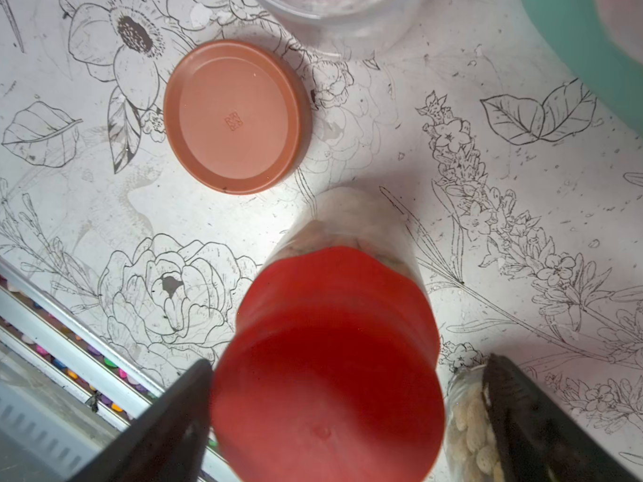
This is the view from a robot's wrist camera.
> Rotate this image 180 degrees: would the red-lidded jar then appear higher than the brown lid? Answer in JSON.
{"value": "yes"}
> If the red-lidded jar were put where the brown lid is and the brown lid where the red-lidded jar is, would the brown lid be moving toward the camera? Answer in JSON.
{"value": "yes"}
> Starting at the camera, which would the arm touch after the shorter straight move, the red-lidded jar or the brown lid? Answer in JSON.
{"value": "the red-lidded jar"}
